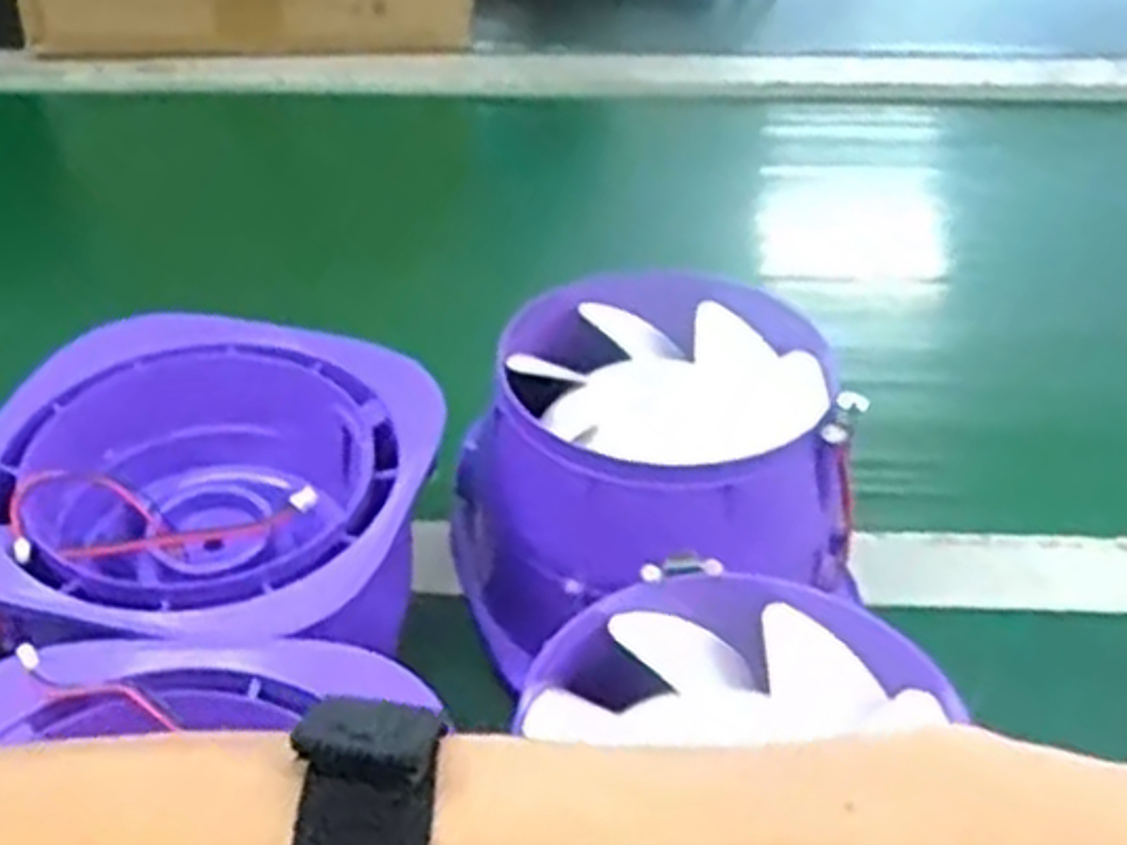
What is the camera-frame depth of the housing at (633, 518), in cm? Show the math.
Edges: (520, 310), (520, 689)
True span parallel to the image plane: about 13.3 cm
Span in the image = 689 - 310 = 379 px
Focal length: about 1350 px
Depth = focal length * true span / span in the image = 1350 * 13.3 / 379 = 47.4 cm
